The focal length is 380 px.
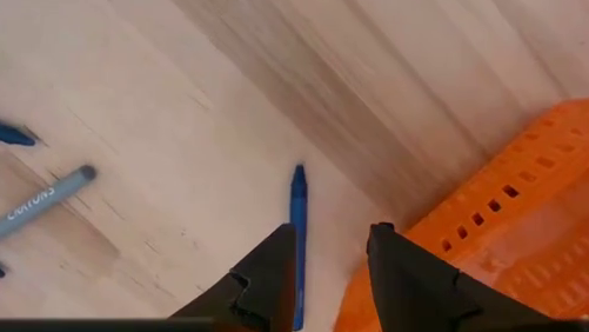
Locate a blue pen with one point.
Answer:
[298,245]

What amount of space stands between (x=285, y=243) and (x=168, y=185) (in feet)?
0.36

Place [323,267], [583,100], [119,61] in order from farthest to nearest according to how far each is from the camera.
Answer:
[323,267], [119,61], [583,100]

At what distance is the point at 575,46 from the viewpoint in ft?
0.48

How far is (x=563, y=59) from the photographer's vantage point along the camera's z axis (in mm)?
149

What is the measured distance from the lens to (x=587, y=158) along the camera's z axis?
0.11 metres

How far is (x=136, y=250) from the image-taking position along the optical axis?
195 millimetres

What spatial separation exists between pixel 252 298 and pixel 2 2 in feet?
0.58

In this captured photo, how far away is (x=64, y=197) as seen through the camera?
0.19m

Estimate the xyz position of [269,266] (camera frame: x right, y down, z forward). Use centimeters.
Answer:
(-0.5, 2.0, 7.6)

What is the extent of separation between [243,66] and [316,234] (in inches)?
3.31

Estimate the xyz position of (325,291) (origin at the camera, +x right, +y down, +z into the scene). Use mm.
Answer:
(16, 64, 192)

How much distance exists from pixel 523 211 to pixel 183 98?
0.450 feet

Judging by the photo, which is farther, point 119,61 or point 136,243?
point 136,243

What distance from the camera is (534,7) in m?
0.14

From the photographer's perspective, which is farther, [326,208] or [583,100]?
[326,208]

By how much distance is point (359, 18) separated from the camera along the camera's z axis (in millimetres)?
152

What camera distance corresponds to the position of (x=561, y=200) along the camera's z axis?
0.537 ft
